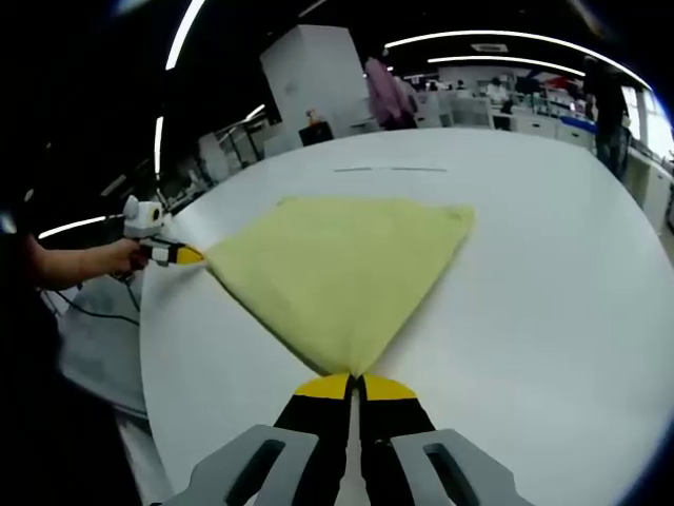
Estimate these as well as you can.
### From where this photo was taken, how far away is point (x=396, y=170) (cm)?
Depth: 41.4 centimeters.

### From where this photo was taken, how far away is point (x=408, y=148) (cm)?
Depth: 55.1 centimeters.

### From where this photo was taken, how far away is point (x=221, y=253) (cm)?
Depth: 32.2 centimeters.

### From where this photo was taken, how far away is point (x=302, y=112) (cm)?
Depth: 250.1 centimeters.

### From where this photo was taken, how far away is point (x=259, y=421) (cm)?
Depth: 11.8 centimeters.

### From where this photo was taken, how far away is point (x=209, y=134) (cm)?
Depth: 367.2 centimeters.

